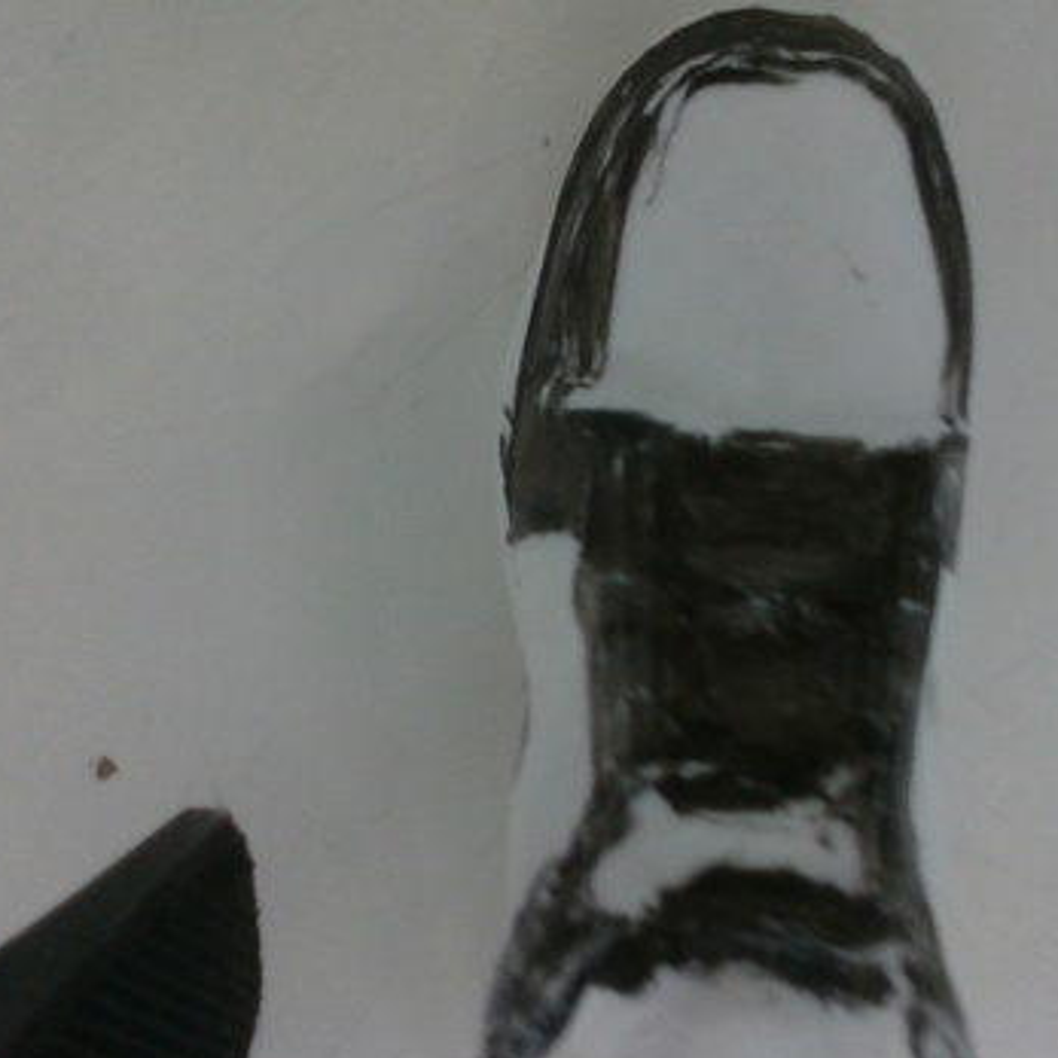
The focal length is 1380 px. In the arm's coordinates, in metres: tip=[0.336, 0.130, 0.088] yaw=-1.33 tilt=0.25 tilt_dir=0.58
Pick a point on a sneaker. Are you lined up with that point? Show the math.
Sneaker: at (733, 611)
Where the gripper would land: (677, 839)
Offset right in the image: about 0.005 m
Offset up in the image: about 0.021 m
Image right, in the arm's axes = (cos(yaw), sin(yaw)) = (cos(-1.33), sin(-1.33)) = (0.238, -0.971)
Image up, in the arm's axes = (-sin(yaw), cos(yaw)) = (0.971, 0.238)
Move = offset right * image right + offset up * image up = 0.005 * (0.238, -0.971) + 0.021 * (0.971, 0.238) = (0.022, 0.000) m
Goal = tip + move = (0.336, 0.130) + (0.022, 0.000) = (0.358, 0.130) m
Distance to move = sqrt(0.022^2 + 0.000^2) = 0.022 m
Lined up (within 0.02 m)? 0.022 >= 0.02, so no
